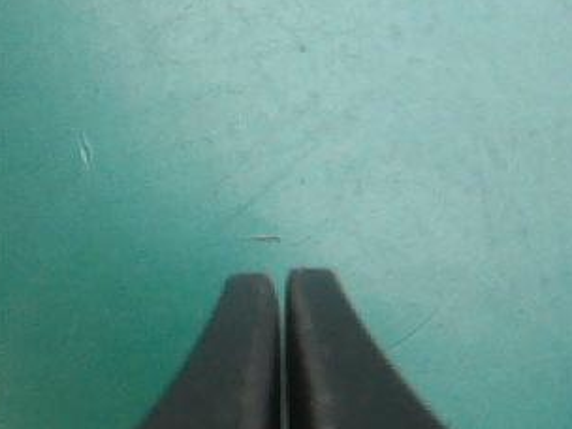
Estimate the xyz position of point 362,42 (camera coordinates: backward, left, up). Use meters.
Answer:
(-0.247, -0.021, 0.046)

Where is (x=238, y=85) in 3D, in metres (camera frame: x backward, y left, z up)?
(-0.245, 0.013, 0.034)

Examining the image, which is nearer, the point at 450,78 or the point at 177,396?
the point at 177,396

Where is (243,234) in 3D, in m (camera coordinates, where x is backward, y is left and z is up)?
(-0.244, 0.011, -0.005)

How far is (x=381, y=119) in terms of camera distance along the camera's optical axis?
0.247 meters

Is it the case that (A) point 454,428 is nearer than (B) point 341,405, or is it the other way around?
(B) point 341,405

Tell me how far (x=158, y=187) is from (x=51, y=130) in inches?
1.25

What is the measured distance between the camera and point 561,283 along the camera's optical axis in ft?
0.817

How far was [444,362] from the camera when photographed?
0.809ft

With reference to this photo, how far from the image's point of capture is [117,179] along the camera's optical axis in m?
0.242

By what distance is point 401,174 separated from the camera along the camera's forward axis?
24.7 cm

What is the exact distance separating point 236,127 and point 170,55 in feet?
0.086

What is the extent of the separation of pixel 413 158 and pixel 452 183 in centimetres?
1.2

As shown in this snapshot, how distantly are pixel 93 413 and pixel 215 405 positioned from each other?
16.2 centimetres

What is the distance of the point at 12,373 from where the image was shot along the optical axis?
0.240 meters

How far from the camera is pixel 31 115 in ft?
0.793

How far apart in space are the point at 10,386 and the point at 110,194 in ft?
0.174

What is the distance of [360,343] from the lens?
0.323 feet

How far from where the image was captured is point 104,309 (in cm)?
24.1

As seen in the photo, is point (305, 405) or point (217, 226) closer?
point (305, 405)
